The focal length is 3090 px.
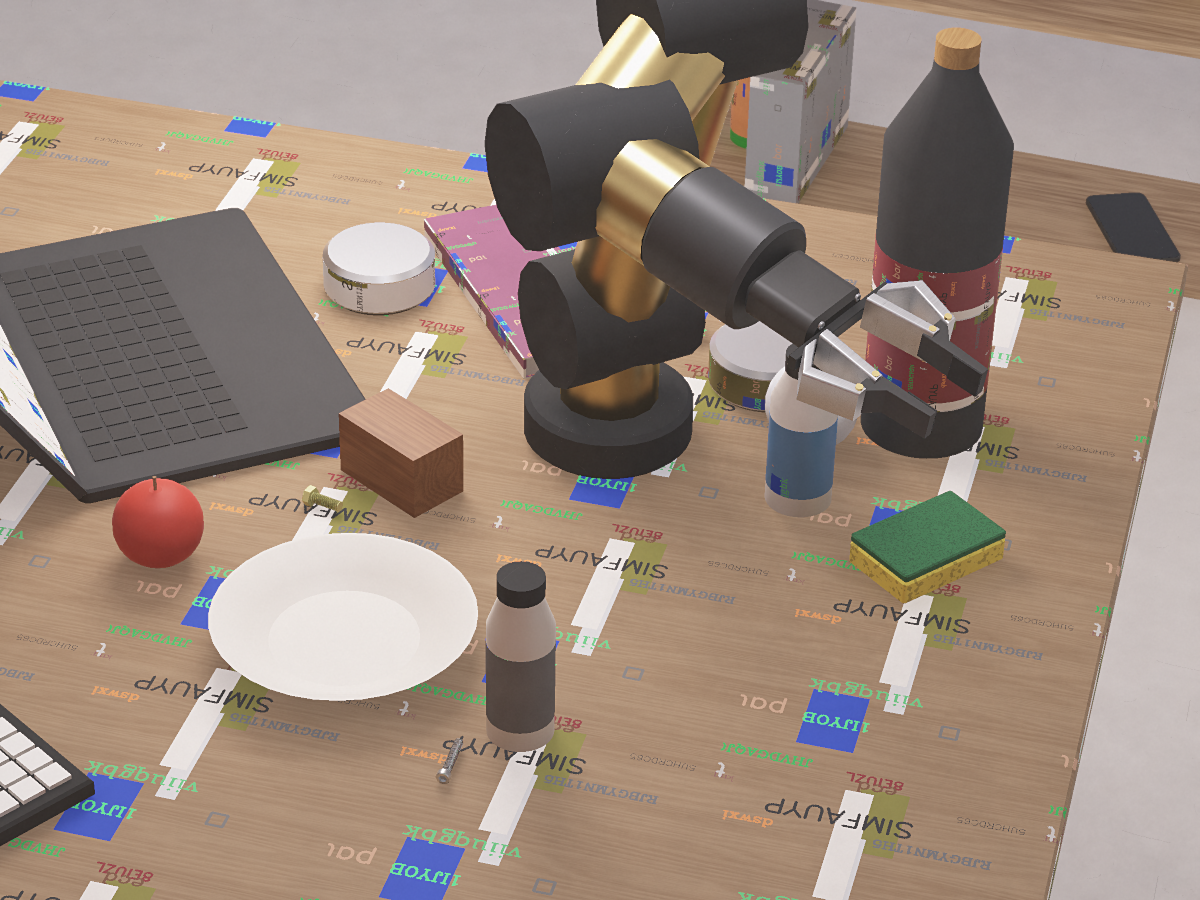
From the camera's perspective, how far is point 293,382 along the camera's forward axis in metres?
2.232

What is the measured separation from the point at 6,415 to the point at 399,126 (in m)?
1.785

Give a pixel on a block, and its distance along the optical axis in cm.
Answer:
(401, 452), 210.1 cm

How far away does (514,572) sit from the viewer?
1.875 metres

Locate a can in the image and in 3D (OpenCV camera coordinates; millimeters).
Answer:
(379,268), at (-165, -136, 2317)

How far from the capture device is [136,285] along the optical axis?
233.3cm

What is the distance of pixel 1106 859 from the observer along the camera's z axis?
9.018 feet

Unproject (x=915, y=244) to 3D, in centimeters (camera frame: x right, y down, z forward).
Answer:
(21.4, -13.9, 209.4)

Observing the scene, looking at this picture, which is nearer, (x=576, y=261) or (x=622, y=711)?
(x=622, y=711)

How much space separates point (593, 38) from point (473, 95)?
21.7cm

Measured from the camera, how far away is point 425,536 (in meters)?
2.105

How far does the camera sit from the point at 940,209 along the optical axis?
2.072m

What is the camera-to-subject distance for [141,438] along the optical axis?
7.124 ft

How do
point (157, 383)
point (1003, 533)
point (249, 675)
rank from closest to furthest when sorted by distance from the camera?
point (249, 675), point (1003, 533), point (157, 383)

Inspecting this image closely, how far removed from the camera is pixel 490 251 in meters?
2.372

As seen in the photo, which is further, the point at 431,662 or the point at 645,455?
the point at 645,455

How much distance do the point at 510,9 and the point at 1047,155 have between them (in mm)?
755

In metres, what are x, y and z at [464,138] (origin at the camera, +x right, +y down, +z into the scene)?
(-0.166, -0.381, 3.777)

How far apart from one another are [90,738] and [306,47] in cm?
214.9
